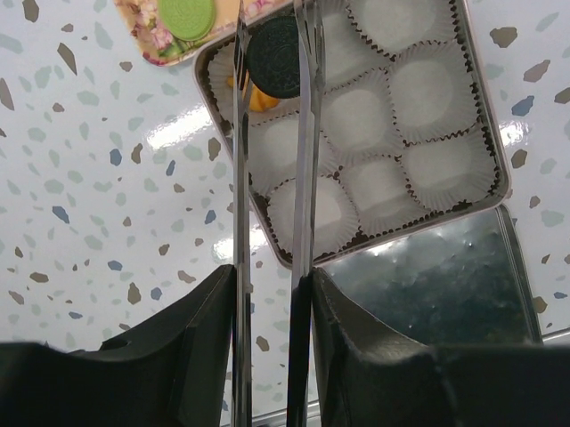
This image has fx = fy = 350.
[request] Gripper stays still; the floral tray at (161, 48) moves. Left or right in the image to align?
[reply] Right.
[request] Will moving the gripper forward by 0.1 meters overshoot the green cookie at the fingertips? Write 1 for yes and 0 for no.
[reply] 0
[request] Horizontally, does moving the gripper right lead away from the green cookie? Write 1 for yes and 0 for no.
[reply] 1
